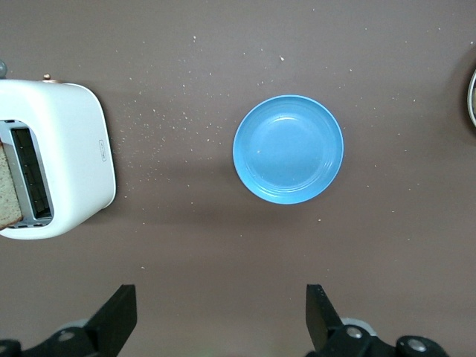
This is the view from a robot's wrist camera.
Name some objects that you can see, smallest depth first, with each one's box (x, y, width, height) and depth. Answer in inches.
white toaster: [0, 80, 116, 159]; 15.0 in
bread slice: [0, 141, 23, 89]; 15.2 in
blue plate: [233, 95, 111, 109]; 20.9 in

